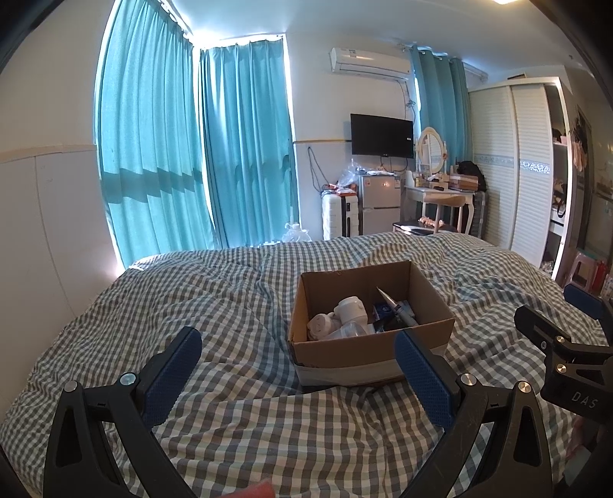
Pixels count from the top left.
Operator: What's the camera depth reading for the spot at pixel 292,96?
Robot: roughly 193.9 centimetres
Operator: The spot at pixel 113,255 — depth?
Robot: roughly 73.8 centimetres
Operator: In this picture, how far from the camera is the spot at pixel 138,320?
Robot: roughly 42.6 centimetres
Operator: Could you work out the distance between the spot at pixel 113,255 and the spot at pixel 145,221?
Robot: roughly 41.9 centimetres
Operator: How far back from the lens is the spot at pixel 295,87?
Robot: roughly 189.7 centimetres
Operator: Order the spot at pixel 118,297 and the spot at pixel 336,126 by distance to the camera: which is closest?
Robot: the spot at pixel 118,297
